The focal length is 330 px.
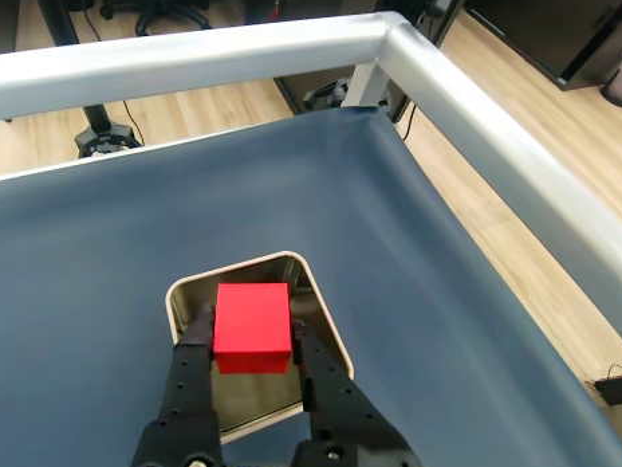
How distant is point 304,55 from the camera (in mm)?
270

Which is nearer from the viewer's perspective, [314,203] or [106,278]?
[106,278]

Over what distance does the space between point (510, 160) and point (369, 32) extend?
0.492ft

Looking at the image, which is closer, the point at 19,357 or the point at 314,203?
the point at 19,357

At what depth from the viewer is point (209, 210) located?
26.3cm

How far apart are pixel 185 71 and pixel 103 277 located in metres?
0.157

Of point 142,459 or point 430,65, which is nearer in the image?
point 142,459

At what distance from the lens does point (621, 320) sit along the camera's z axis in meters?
0.218

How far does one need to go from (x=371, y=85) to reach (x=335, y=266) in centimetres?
20.2

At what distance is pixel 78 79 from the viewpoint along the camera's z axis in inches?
7.86

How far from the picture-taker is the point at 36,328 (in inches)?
7.28

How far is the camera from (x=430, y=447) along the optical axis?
20.6cm

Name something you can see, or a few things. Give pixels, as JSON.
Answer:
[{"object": "cube", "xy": [254, 326]}, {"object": "tin", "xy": [330, 330]}]

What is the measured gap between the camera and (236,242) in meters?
0.252

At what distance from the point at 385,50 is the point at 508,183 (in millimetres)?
151

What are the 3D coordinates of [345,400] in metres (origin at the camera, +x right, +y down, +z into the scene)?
(0.009, 0.048, 0.095)

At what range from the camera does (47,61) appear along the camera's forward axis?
0.195 meters

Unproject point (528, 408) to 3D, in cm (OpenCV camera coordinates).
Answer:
(14.2, 11.7, 23.5)
